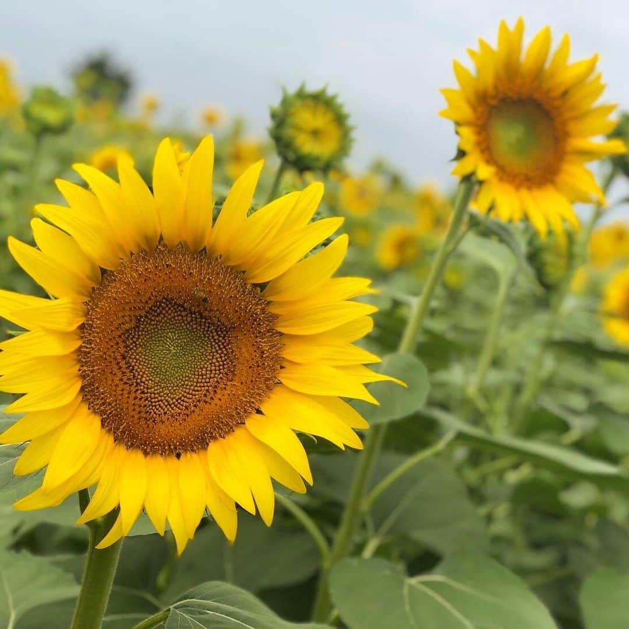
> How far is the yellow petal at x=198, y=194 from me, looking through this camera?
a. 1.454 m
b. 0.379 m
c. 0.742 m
c
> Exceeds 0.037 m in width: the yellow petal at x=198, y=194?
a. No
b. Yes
a
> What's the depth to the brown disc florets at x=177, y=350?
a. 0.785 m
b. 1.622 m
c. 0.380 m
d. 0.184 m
a
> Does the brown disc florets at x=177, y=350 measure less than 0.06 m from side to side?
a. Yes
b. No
b
